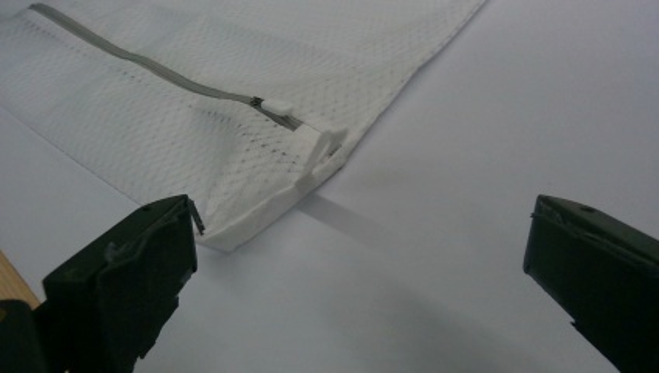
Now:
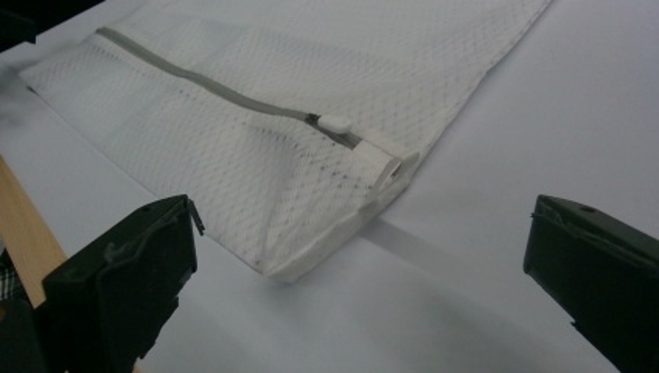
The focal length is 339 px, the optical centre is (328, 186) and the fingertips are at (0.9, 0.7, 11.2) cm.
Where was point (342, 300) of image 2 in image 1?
[278, 267]
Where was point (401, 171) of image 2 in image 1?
[338, 151]
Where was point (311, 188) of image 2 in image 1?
[251, 164]
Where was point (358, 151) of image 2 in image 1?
[298, 132]
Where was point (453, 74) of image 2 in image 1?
[388, 68]
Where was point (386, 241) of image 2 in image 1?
[321, 214]
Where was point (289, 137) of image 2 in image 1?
[234, 119]
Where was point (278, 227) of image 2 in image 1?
[218, 198]
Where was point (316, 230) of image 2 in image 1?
[254, 200]
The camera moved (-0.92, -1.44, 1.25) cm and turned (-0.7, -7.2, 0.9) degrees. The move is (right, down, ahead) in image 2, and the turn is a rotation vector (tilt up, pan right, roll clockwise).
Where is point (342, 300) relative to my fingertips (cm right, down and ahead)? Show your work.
Match in image 1: (278, 267)
Lens distortion: small
With the camera's turn undone = (278, 267) rotated by (0.7, 7.2, -0.9) degrees = (322, 262)
Disparity in y = 262 - 300 = -38 px
Pixels from centre = 262 - 186 = 76 px
Depth = (focal length × move down - pixels from centre × move ahead) / disparity = (339 × (-1.44) - 76 × 1.25) / (-38) = (-488.16 - 95) / (-38) = -583.16 / (-38) = 15.3 cm
Right of the camera = (x - centre x) × depth / focal length = (342 - 328) × 15.3 / 339 = 0.6 cm
Down from the camera = (y - centre y) × depth / focal length = (300 - 186) × 15.3 / 339 = 5.1 cm
From the fingertips = (right, down, depth) - fingertips = (0.6, 5.1, 15.3) - (0.9, 0.7, 11.2) = (-0.3, 4.4, 4.1) cm
Between the fingers? no
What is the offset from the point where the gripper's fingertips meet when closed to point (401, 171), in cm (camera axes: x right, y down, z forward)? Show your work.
Match in image 1: (338, 151)
Lens distortion: small
With the camera's turn undone = (338, 151) rotated by (0.7, 7.2, -0.9) degrees = (380, 146)
Disparity in y = 146 - 171 = -25 px
Pixels from centre = 146 - 186 = -40 px
Depth = (focal length × move down - pixels from centre × move ahead) / disparity = (339 × (-1.44) - (-40) × 1.25) / (-25) = (-488.16 - (-50)) / (-25) = -438.16 / (-25) = 17.5 cm
Right of the camera = (x - centre x) × depth / focal length = (401 - 328) × 17.5 / 339 = 3.8 cm
Down from the camera = (y - centre y) × depth / focal length = (171 - 186) × 17.5 / 339 = -0.8 cm
From the fingertips = (right, down, depth) - fingertips = (3.8, -0.8, 17.5) - (0.9, 0.7, 11.2) = (2.9, -1.5, 6.3) cm
Between the fingers? no
